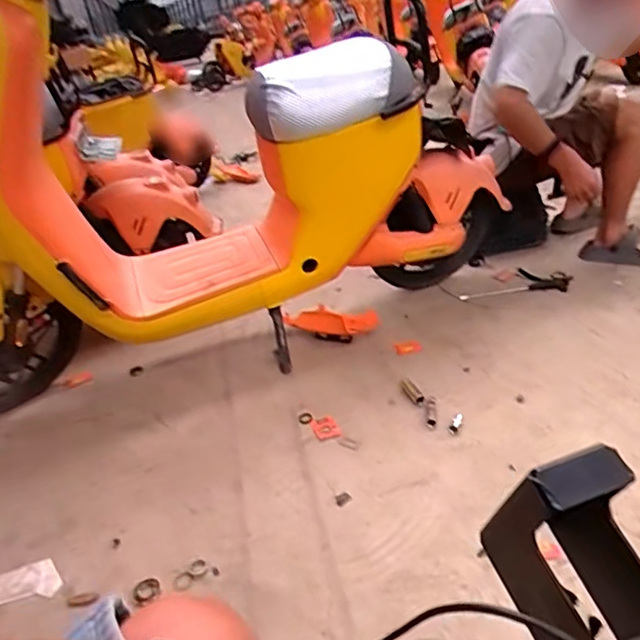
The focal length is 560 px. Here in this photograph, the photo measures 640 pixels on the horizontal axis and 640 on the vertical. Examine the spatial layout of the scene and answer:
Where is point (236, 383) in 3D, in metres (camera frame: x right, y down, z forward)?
(-0.220, 0.167, 1.468)

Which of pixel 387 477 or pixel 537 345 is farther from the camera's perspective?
pixel 537 345

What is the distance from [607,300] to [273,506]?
116.4 centimetres

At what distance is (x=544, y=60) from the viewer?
5.251 ft

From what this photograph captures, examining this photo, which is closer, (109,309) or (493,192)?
(109,309)

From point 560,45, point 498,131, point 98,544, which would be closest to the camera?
point 98,544

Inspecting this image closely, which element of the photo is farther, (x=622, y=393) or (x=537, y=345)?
(x=537, y=345)

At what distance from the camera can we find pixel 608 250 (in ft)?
5.984

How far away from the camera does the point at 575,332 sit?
1.487 m

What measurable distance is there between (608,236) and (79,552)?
174.4 centimetres

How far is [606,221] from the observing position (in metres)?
1.753

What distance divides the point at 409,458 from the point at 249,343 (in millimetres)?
679

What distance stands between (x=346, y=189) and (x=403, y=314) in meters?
0.486

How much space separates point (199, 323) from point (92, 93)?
1.594 meters

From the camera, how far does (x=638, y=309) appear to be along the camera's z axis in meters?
1.556

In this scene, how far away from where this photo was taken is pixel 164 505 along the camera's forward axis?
3.643 feet

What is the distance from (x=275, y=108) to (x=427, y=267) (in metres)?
0.788

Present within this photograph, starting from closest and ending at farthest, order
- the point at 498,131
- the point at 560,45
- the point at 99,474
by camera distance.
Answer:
the point at 99,474 → the point at 560,45 → the point at 498,131

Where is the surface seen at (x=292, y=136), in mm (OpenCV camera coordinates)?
(-64, -429, 1300)

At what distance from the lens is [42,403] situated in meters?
1.463

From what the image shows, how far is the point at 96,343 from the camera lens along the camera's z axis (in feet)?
5.526

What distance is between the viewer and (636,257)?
1.786 meters

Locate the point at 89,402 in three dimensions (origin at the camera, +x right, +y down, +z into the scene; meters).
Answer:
(-0.581, 0.208, 1.415)
